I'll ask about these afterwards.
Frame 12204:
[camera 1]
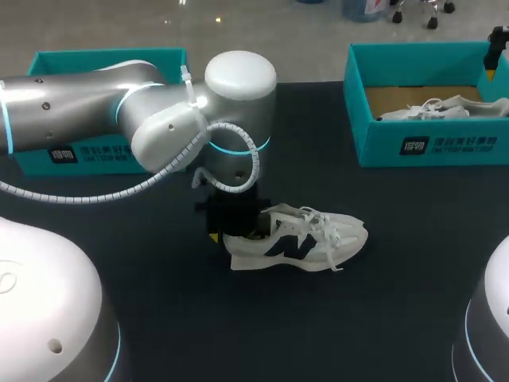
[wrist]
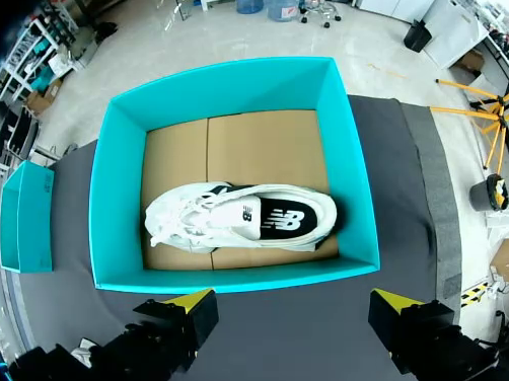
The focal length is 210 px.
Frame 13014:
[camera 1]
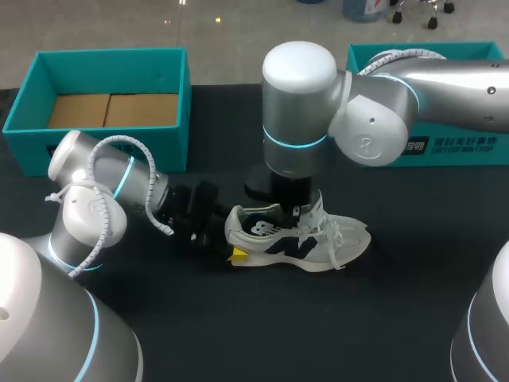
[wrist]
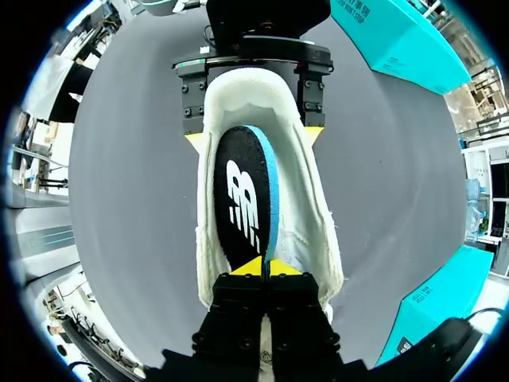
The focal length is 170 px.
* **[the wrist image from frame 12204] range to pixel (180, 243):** 296mm.
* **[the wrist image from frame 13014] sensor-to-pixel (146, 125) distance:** 171mm.
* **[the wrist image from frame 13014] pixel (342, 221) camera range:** 180mm.
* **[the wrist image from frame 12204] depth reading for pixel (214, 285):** 214mm.
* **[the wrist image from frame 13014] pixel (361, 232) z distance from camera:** 181mm.
